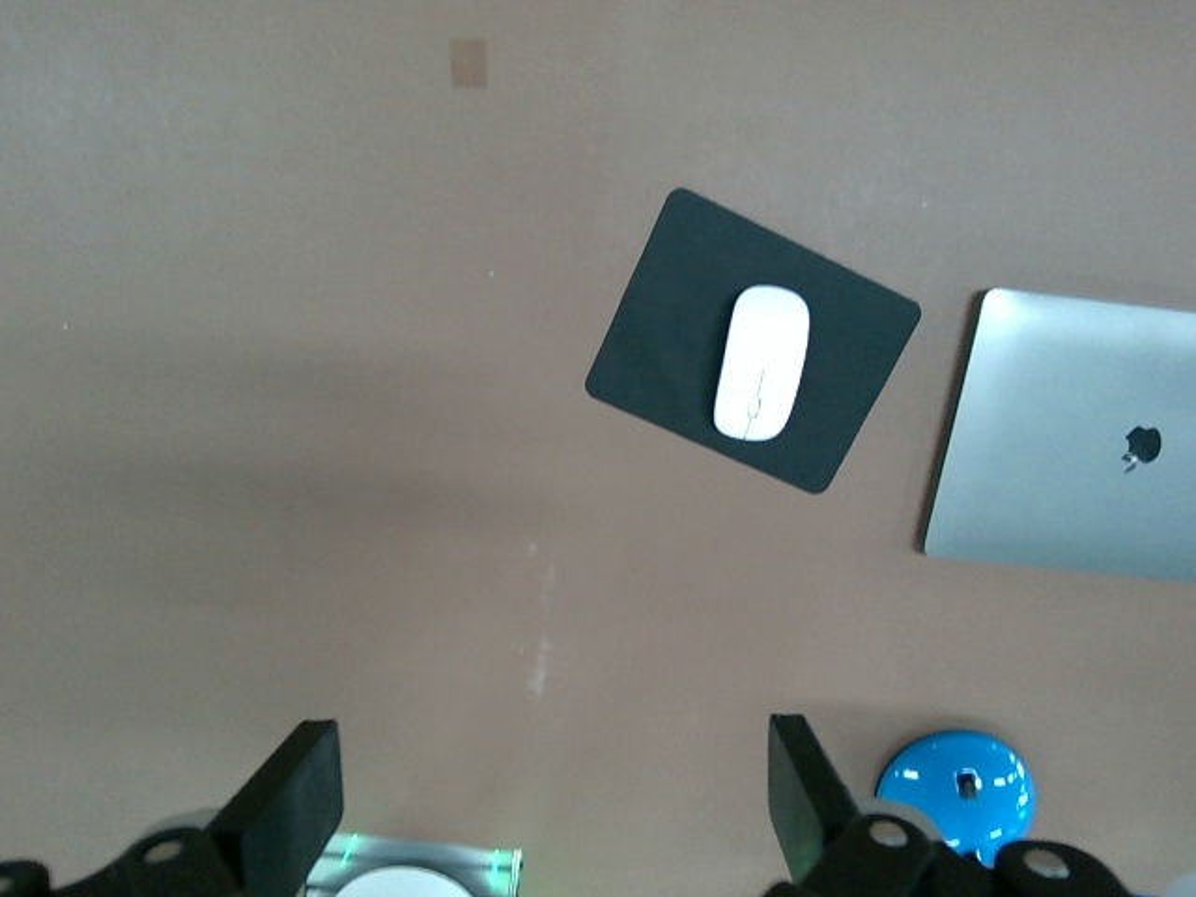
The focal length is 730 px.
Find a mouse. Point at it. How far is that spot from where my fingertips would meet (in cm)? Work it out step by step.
Where the fingertips would meet: pixel (558, 730), depth: about 16.4 cm
Mouse: pixel (761, 365), depth: about 52.9 cm
Ahead = object depth - fingertip depth = 52.9 - 16.4 = 36.5 cm
Right of the fingertips: about 12.5 cm
Down from the fingertips: about -12.9 cm
Straight-line distance = sqrt(ahead^2 + right^2 + down^2) = sqrt(36.5^2 + 12.5^2 + (-12.9)^2) = 40.7 cm
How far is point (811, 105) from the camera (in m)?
0.499
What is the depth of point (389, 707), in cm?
61.1
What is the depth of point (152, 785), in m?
0.627
